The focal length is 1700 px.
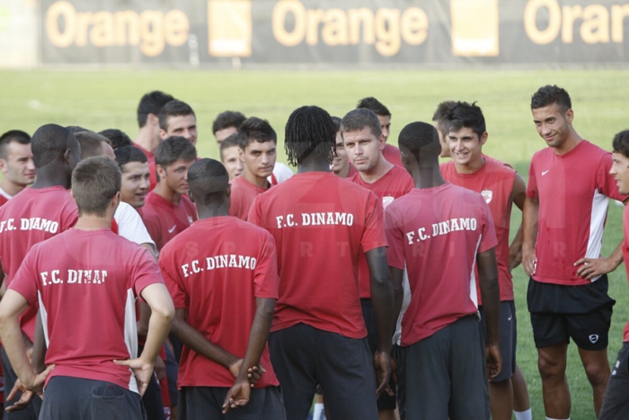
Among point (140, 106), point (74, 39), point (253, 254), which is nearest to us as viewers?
point (253, 254)

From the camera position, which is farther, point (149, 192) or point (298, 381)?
point (149, 192)

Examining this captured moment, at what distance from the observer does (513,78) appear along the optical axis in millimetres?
50062

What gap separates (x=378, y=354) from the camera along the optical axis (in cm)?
870

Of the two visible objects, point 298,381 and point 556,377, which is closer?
point 298,381

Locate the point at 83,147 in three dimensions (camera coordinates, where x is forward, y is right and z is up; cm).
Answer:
(1062, -144, 39)

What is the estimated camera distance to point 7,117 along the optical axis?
48.6 metres

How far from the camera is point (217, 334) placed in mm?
8039

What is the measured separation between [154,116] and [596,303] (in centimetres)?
574

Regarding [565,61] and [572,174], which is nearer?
[572,174]

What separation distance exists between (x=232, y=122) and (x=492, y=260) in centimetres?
647

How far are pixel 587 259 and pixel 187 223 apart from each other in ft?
8.82

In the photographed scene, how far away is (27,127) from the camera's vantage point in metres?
44.2

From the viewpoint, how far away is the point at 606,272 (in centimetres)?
1079

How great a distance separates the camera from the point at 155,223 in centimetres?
1098

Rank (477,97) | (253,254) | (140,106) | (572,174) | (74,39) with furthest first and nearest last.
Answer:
(74,39) > (477,97) > (140,106) > (572,174) > (253,254)

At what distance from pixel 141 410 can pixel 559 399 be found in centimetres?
403

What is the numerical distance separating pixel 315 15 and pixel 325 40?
88 centimetres

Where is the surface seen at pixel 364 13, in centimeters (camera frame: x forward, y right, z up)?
(5466, 161, 632)

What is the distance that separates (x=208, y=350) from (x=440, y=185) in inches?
66.5

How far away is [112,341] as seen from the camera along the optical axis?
297 inches

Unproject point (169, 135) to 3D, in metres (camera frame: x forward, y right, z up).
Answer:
(14.56, -1.25, 0.64)

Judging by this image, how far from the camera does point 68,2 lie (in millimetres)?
59375
